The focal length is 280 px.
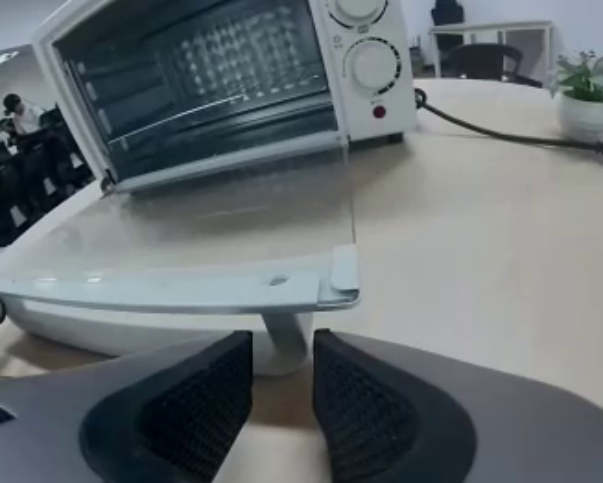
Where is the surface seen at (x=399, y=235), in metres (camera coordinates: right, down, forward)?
(0.066, -0.003, 0.183)

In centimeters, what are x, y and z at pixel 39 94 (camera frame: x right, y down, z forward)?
(-427.7, -220.9, 304.8)

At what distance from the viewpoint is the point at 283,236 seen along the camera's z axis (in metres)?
0.213

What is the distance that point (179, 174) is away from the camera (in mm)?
316

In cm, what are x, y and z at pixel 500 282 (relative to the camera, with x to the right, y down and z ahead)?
(10.6, 2.5, 13.4)

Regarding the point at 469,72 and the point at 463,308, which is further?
the point at 469,72

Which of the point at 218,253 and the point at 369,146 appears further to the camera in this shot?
the point at 369,146

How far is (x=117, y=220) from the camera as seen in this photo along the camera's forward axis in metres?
0.329

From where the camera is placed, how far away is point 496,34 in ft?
7.024

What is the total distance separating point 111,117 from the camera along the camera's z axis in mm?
325

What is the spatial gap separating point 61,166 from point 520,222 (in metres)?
3.285

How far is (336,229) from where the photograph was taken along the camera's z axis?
20.2 cm

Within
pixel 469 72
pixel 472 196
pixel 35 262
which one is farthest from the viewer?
pixel 469 72

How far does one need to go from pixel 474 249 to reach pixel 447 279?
0.094 feet

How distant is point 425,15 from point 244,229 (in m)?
4.786

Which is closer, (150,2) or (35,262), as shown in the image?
(150,2)

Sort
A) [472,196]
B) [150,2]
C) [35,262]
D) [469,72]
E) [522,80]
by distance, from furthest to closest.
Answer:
1. [522,80]
2. [469,72]
3. [35,262]
4. [150,2]
5. [472,196]

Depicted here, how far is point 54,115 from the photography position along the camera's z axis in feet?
6.388

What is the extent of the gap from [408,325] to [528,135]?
24.4cm

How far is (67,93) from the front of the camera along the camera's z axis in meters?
0.255

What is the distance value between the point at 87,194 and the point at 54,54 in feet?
1.092

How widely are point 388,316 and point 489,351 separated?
2.03 inches

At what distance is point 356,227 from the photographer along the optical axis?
201 mm
